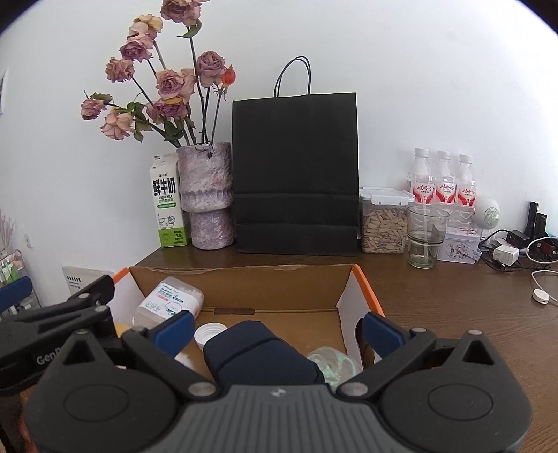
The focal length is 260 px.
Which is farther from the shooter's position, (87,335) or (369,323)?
(369,323)

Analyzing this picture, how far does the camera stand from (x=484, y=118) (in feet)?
1.45

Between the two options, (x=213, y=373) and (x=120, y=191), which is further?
(x=120, y=191)

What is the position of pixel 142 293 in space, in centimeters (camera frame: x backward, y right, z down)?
(-36.2, -21.6, 6.6)

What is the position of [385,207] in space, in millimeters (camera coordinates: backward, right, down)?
(-486, 212, -89)

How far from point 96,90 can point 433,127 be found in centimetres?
103.1

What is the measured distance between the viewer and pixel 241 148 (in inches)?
19.64

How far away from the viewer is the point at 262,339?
21.7 cm

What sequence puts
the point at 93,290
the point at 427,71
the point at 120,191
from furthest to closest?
the point at 120,191
the point at 427,71
the point at 93,290

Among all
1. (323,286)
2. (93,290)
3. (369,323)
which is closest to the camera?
(369,323)

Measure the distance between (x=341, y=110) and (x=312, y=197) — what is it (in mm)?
183

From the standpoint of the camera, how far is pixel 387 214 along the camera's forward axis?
0.49m

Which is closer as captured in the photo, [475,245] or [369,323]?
[369,323]

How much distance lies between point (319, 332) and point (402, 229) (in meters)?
0.31

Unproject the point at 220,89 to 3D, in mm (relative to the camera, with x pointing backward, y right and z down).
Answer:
(-357, -97, -266)

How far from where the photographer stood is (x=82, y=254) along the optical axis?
862 millimetres

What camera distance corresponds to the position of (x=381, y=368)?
0.211 feet

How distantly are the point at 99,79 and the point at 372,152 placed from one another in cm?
89.4

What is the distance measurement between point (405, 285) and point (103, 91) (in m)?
1.01

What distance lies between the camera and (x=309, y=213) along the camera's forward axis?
517 millimetres

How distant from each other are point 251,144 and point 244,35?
327 millimetres

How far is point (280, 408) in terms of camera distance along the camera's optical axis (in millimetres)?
49

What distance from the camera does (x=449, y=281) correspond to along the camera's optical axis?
399 mm
